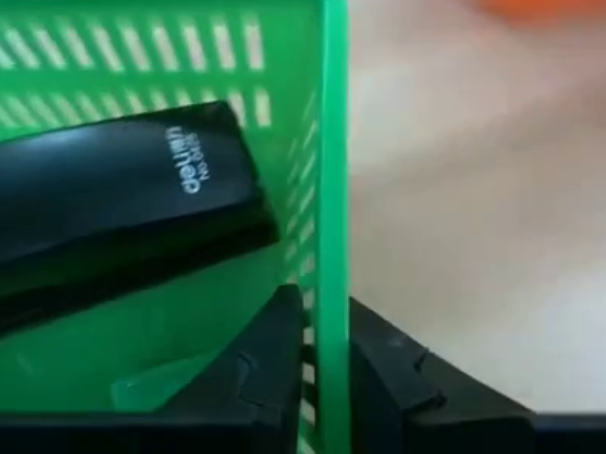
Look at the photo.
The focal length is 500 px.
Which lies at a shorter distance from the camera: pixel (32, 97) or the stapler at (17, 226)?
stapler at (17, 226)
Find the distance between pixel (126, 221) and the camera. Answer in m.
0.100
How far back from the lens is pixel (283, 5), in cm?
10.3
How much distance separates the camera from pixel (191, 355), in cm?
13.0
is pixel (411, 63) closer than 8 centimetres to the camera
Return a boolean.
False
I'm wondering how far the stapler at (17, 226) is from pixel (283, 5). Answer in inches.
2.8
